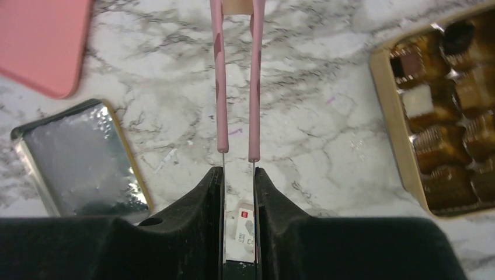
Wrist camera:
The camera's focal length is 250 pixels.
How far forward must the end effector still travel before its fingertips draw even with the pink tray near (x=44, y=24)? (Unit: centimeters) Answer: 25.0
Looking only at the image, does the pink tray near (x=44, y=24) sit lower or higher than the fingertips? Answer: higher
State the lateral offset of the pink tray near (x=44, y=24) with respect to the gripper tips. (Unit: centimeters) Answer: left by 26.5
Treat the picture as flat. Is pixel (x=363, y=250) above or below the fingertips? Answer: below
